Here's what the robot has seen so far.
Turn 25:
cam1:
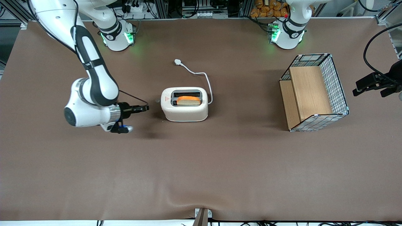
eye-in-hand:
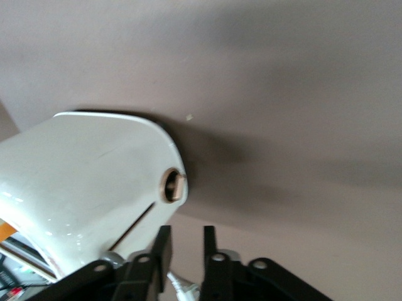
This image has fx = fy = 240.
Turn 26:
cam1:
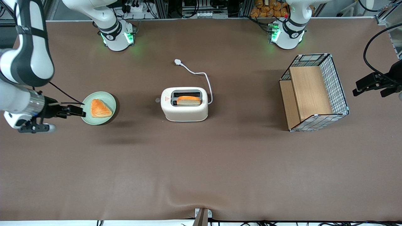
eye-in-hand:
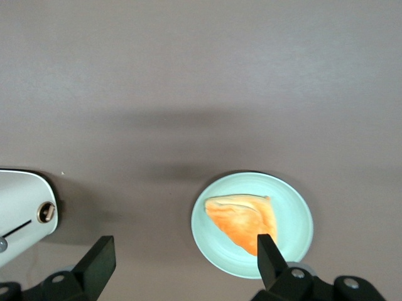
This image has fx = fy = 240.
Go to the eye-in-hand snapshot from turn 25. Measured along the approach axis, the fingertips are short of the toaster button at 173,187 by 11.1cm.
